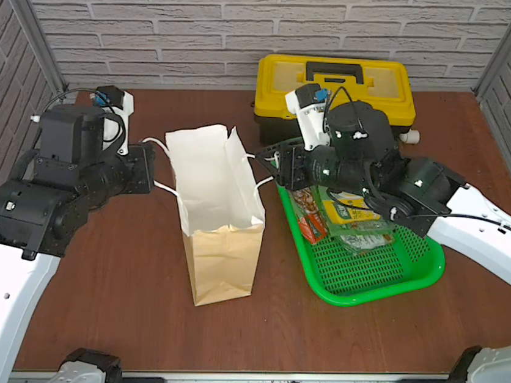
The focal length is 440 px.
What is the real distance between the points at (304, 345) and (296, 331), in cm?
2.7
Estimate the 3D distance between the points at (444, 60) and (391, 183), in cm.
79.9
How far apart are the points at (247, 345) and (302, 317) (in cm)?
12.0
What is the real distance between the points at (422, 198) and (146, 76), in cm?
91.8
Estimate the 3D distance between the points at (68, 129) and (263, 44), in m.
0.763
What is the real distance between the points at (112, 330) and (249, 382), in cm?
27.0
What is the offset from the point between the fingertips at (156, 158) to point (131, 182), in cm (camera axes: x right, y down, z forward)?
-1.1, 2.5, -10.4
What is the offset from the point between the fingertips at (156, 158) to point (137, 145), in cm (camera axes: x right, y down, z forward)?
-0.2, -2.3, -10.8
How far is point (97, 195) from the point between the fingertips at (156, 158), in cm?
17.6
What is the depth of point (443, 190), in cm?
50.2
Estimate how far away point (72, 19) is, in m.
1.101
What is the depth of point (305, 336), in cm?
82.6
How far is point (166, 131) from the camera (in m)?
0.787
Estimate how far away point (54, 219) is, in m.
0.430
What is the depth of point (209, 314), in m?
0.857
